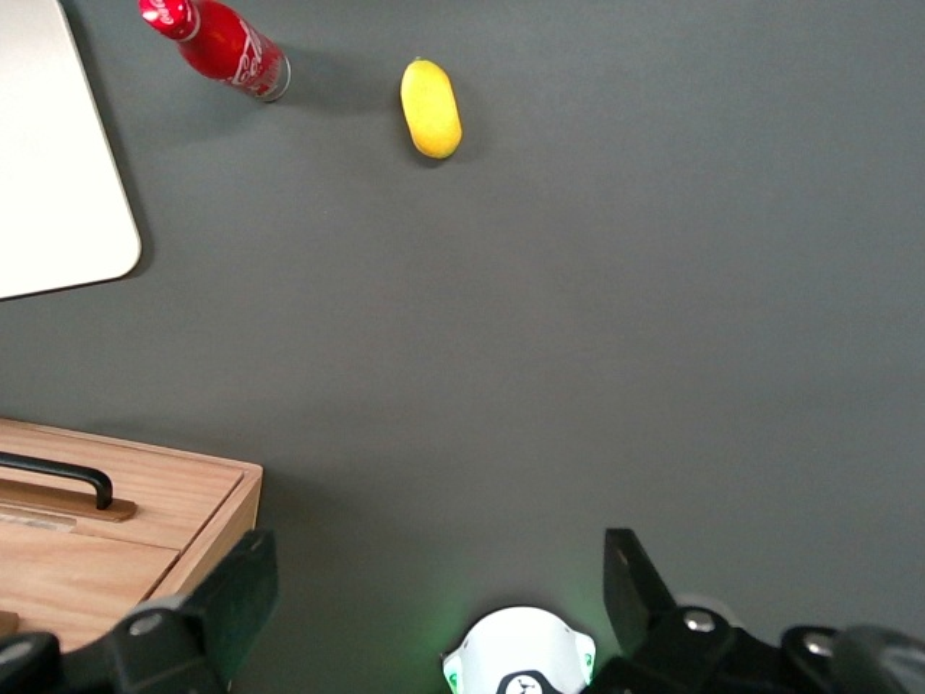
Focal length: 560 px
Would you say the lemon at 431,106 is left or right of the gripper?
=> left
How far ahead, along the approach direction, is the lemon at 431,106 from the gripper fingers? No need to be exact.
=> 0.36 m
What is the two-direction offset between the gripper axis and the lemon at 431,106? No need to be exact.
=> left 0.03 m, up 0.22 m
